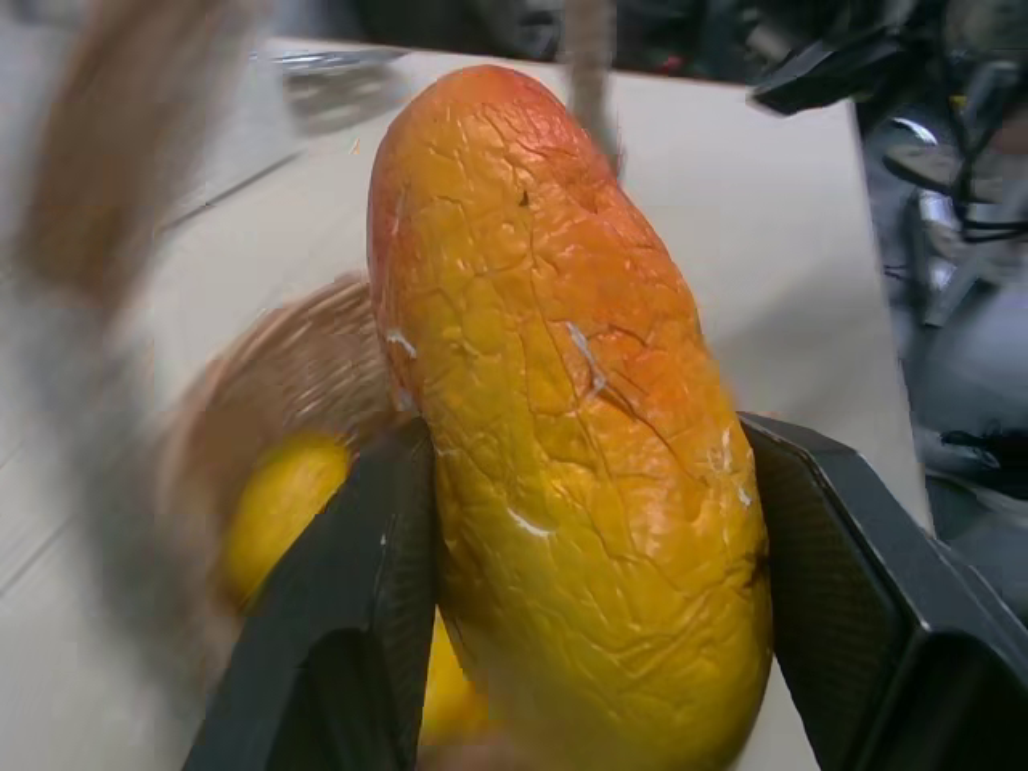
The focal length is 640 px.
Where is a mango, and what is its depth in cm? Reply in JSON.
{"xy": [562, 418], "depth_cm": 7.3}
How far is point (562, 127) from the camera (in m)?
0.09
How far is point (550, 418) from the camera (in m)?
0.07
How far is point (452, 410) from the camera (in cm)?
8.1
